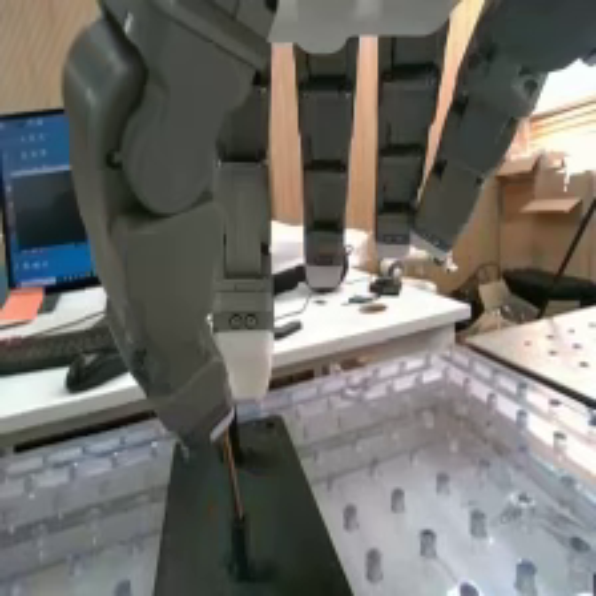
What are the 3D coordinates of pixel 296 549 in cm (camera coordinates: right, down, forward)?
(-0.2, 7.6, 14.5)

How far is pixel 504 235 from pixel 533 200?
0.34 metres

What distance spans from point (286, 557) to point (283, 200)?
2.41 meters

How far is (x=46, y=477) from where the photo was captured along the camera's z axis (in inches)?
9.02

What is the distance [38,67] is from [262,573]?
113.57 inches

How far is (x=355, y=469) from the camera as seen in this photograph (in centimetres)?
19.9

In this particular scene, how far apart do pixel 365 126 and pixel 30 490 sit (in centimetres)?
264.9

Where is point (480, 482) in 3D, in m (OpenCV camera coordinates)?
(0.088, 0.069, 0.178)

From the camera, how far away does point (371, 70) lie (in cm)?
256.9

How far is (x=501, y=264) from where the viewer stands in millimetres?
3116

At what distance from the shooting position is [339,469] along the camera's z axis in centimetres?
20.1

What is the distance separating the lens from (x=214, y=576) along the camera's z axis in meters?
0.14

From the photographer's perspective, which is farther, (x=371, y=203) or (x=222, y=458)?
(x=371, y=203)

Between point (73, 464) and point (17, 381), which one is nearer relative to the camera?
point (73, 464)

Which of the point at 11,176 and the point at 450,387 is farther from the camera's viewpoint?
the point at 11,176

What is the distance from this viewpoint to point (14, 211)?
2.768ft

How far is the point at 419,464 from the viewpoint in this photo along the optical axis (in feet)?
0.64

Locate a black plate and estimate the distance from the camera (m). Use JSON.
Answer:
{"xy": [200, 538], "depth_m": 0.156}
